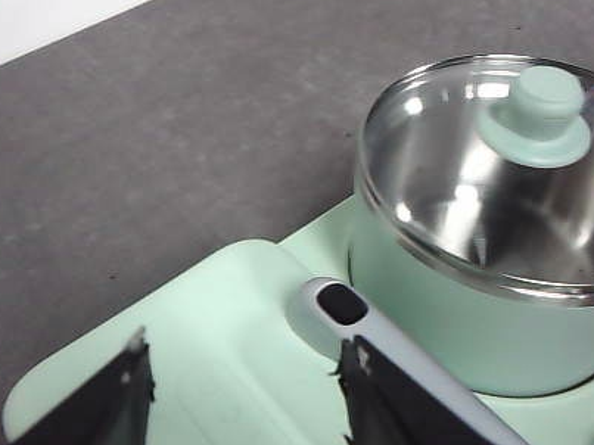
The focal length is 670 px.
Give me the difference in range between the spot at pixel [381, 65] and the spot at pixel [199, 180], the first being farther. 3.9 inches
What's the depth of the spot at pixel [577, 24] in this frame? 26.0 inches
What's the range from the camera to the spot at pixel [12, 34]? 24.2 inches
